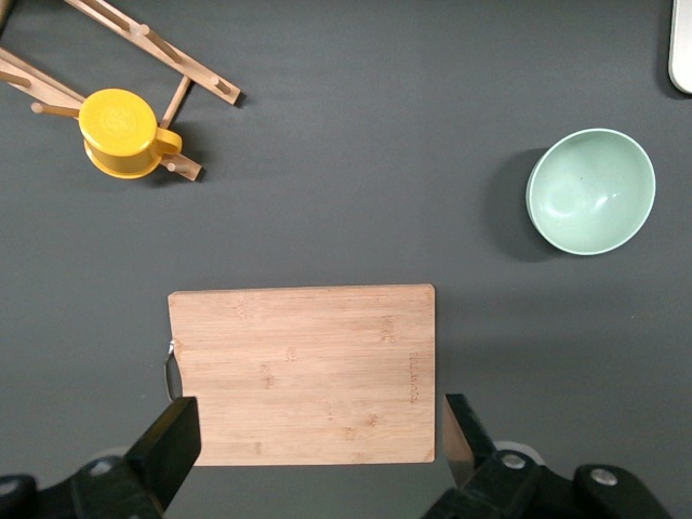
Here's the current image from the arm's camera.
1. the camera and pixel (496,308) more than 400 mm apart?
yes
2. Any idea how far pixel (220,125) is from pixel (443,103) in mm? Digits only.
266
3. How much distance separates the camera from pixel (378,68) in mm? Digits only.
483
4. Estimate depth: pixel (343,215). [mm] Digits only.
513
